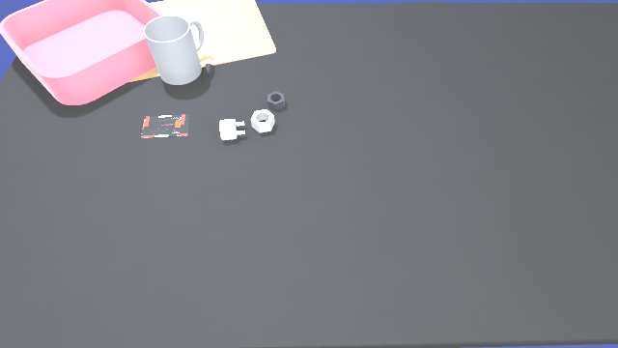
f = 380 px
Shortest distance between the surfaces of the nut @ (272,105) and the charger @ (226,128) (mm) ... 64mm
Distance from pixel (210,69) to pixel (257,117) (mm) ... 172mm
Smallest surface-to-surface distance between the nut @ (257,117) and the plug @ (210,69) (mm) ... 152mm
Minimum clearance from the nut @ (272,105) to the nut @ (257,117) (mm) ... 22mm
